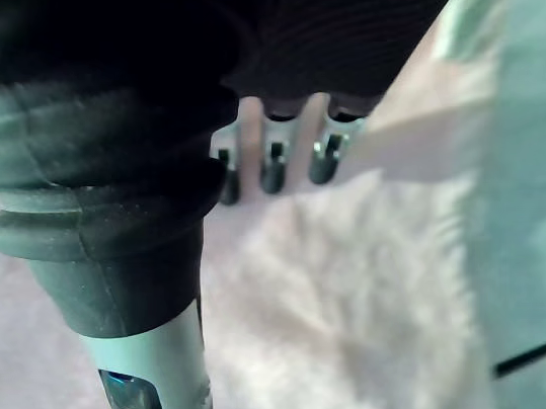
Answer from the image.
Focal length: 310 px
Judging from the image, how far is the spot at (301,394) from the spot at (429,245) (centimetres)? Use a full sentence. The straight-line distance between the spot at (301,394) and the spot at (429,245) is 14.0 centimetres.
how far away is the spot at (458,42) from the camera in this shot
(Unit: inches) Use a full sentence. The estimated depth of the spot at (458,42) from the camera is 9.8 inches.
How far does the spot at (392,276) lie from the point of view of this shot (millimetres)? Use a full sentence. The spot at (392,276) sits 224 millimetres from the camera.
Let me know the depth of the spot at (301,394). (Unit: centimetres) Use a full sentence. The spot at (301,394) sits 19.7 centimetres from the camera.
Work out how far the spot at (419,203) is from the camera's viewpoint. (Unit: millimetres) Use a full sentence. Measured from the camera, the spot at (419,203) is 234 millimetres away.
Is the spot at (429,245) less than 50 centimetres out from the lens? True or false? True.
